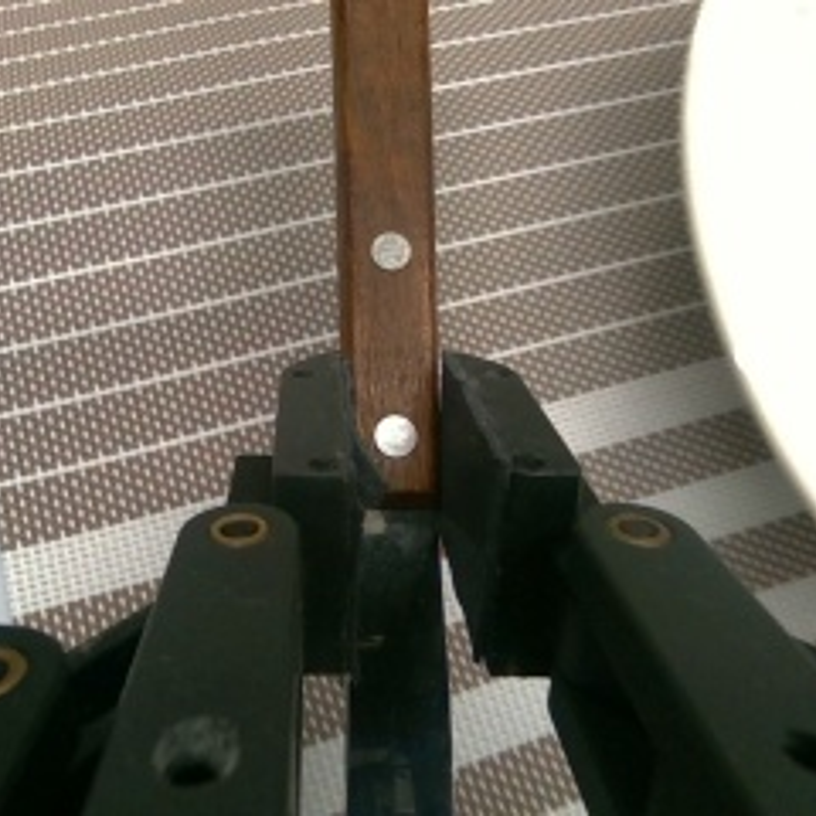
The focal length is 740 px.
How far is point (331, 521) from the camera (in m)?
0.075
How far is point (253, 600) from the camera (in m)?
0.061
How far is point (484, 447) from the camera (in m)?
0.080
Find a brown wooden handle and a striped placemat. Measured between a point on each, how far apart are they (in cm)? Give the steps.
Brown wooden handle: at (406, 372), depth ≈ 10.0 cm
Striped placemat: at (137, 178), depth ≈ 15.6 cm
Difference in the image plane ≈ 6.7 cm
Depth difference = 15.6 - 10.0 = 5.6 cm
Total distance = √(difference in the image plane² + depth difference²) = √(6.7² + 5.6²) = 8.7 cm
